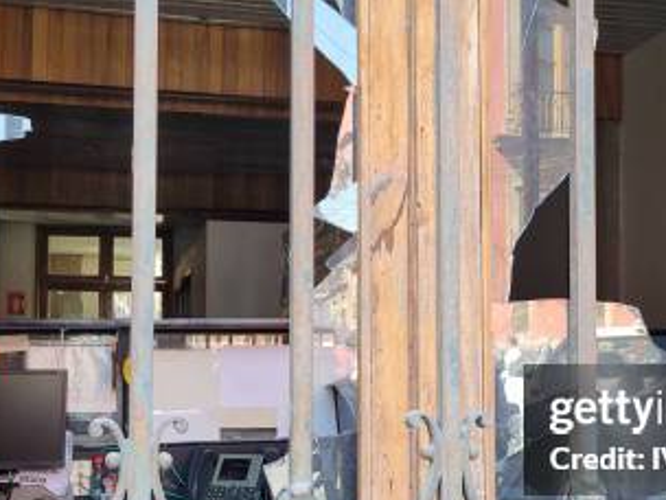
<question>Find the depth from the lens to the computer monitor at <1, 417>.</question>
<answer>about 377 cm</answer>
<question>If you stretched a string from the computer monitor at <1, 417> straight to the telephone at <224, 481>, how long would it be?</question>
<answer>about 60 cm</answer>
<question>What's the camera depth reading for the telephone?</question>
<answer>about 387 cm</answer>
